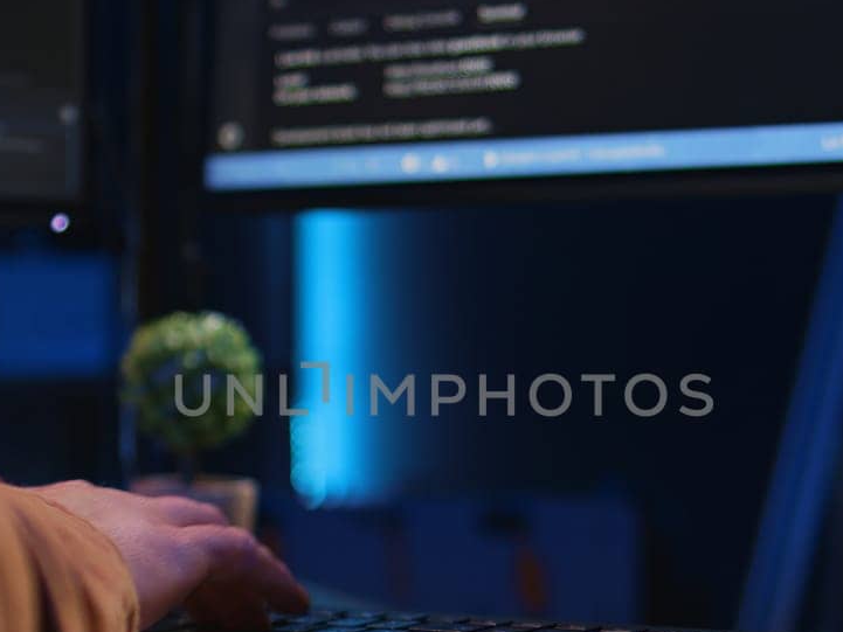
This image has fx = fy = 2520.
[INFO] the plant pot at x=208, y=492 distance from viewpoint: 119 centimetres
